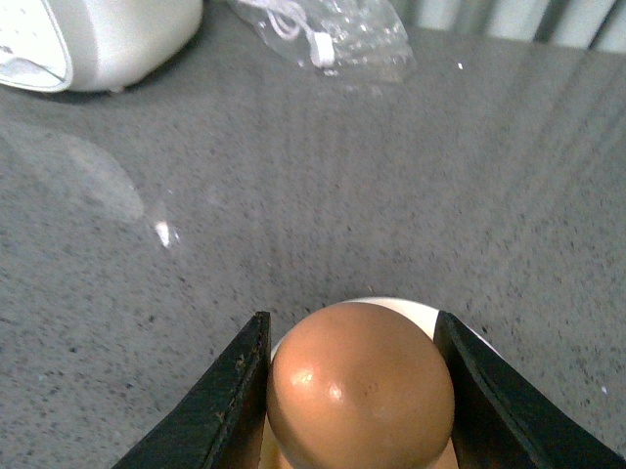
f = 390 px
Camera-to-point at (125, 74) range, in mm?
343 millimeters
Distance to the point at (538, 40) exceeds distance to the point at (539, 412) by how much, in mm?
402 millimeters
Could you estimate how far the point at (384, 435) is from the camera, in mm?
71 millimeters
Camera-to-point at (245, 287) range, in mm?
240 millimeters
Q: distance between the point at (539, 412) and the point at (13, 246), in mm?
307 millimeters
